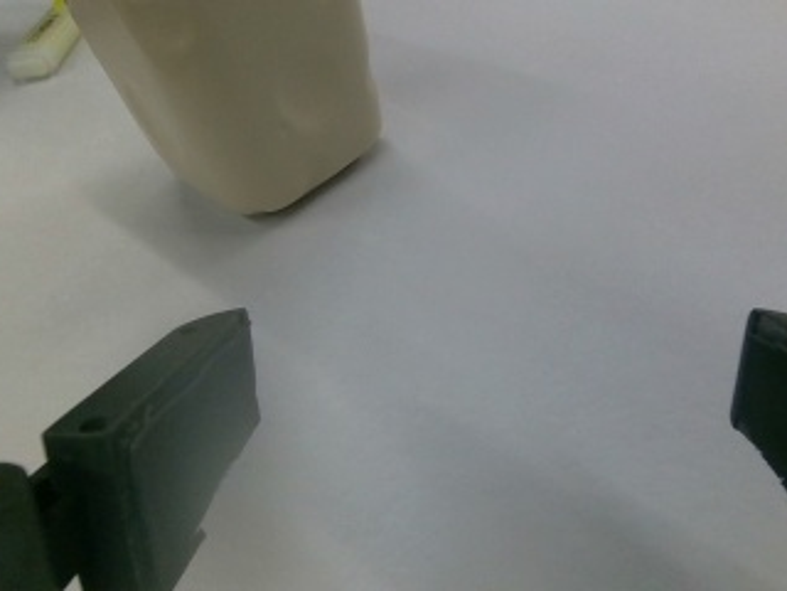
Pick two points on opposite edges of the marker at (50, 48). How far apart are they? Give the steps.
True span: about 2.4 cm
Edges: (31, 33), (63, 58)
Apparent span = sqrt((63 - 31)^2 + (58 - 33)^2) = 41 px
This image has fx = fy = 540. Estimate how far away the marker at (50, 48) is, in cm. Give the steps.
Depth = focal length * true span / apparent span = 540 * 2.4 / 41 = 31.6 cm
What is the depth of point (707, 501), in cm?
12.9
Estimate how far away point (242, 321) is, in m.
0.089
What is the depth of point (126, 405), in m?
0.063
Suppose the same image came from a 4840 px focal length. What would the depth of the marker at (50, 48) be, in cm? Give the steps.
Depth = focal length * true span / apparent span = 4840 * 2.4 / 41 = 283.3 cm
